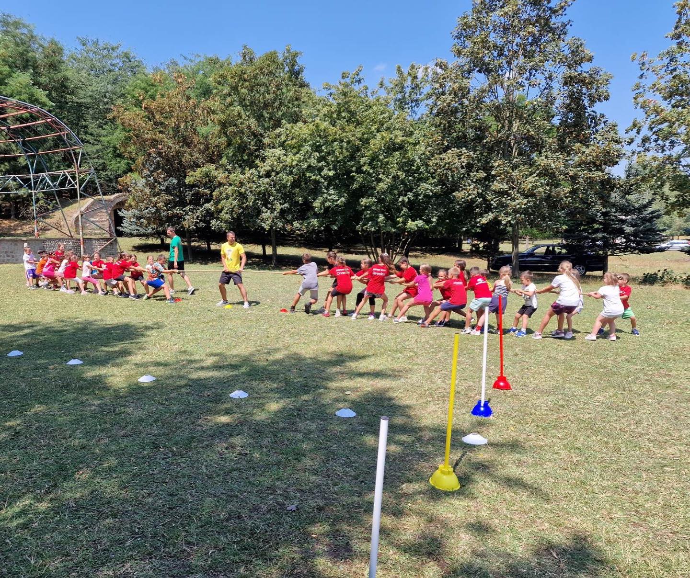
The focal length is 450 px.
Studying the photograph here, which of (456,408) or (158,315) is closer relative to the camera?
(456,408)

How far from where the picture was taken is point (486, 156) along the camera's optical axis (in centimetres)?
2131

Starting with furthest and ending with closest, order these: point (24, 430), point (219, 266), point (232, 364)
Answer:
1. point (219, 266)
2. point (232, 364)
3. point (24, 430)

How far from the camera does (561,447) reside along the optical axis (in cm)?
425

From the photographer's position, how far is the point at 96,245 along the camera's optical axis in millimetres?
23875

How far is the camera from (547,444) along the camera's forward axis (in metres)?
4.30

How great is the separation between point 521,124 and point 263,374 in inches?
741

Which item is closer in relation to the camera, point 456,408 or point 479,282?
point 456,408

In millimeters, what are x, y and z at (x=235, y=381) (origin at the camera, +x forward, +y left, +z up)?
(5883, 1424, -1197)

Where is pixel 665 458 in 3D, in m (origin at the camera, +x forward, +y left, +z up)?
(4.10, -2.90, -1.53)

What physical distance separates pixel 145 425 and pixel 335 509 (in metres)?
2.29

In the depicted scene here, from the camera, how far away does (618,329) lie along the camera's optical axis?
9836 millimetres

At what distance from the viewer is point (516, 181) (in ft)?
63.9

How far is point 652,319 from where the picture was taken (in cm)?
1091

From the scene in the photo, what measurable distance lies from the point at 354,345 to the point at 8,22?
47.2 m

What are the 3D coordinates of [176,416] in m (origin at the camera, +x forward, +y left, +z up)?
(4.71, 1.75, -1.33)

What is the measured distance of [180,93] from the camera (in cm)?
2741

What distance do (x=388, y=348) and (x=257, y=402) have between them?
3164 millimetres

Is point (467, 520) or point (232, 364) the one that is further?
point (232, 364)

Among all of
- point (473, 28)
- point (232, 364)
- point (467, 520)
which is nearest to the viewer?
point (467, 520)

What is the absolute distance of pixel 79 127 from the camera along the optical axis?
39.6 m

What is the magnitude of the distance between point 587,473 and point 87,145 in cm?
4448

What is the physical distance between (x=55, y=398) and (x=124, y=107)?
3743 centimetres
